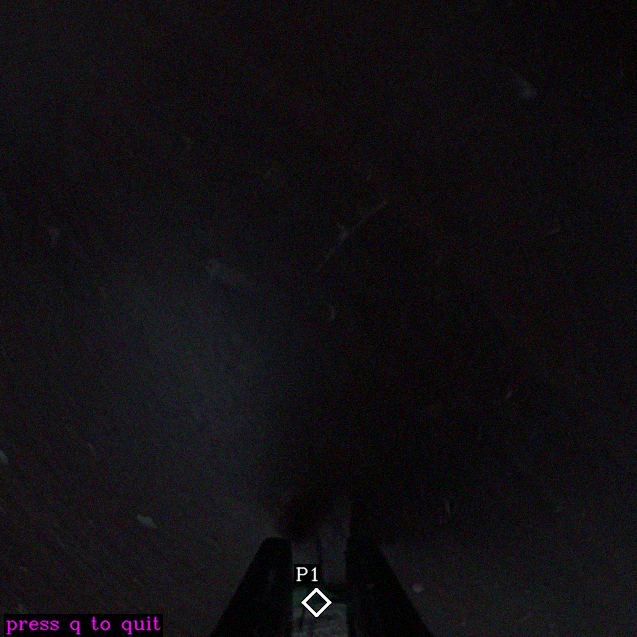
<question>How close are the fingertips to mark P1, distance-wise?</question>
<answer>21 mm.</answer>
